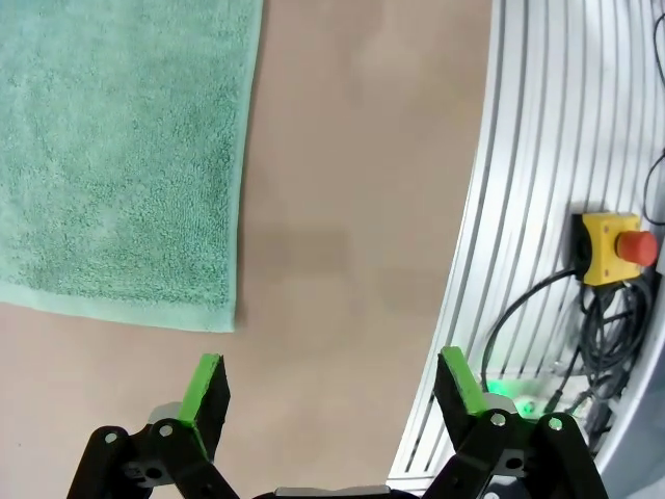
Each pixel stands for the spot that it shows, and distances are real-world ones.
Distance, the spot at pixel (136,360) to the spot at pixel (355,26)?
276 mm
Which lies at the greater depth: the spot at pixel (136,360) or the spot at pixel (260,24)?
The spot at pixel (136,360)
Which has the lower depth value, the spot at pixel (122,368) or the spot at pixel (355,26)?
The spot at pixel (355,26)
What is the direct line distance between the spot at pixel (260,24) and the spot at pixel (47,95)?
158 mm
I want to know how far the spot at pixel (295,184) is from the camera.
224 mm
